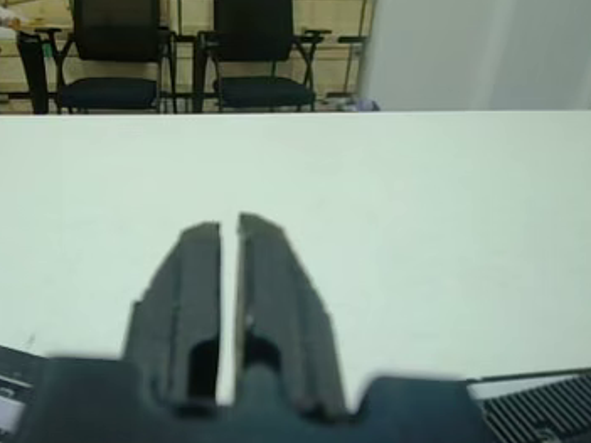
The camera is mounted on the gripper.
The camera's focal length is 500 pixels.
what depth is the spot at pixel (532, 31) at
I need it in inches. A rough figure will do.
Looks like 106 inches.
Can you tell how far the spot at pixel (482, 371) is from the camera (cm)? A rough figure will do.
26 centimeters from the camera.
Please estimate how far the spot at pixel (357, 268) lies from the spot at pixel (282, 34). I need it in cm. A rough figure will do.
About 235 centimeters, straight-line.
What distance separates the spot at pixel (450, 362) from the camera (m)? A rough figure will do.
About 0.26 meters.
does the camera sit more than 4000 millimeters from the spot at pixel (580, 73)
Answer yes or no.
no
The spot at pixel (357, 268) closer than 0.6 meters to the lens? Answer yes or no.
yes
